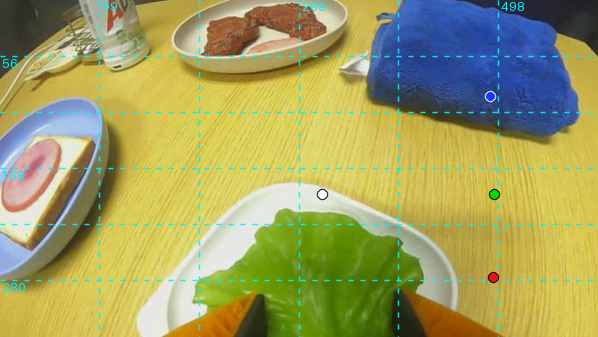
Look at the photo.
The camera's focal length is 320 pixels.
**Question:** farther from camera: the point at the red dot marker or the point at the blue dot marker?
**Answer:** point at the blue dot marker

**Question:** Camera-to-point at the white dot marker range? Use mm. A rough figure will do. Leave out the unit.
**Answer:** 186

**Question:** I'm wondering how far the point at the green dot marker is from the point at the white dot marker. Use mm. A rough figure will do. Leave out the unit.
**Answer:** 116

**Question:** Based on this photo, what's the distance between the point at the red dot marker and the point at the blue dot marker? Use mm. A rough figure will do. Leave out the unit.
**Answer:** 150

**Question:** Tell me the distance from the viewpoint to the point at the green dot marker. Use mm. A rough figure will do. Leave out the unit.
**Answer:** 184

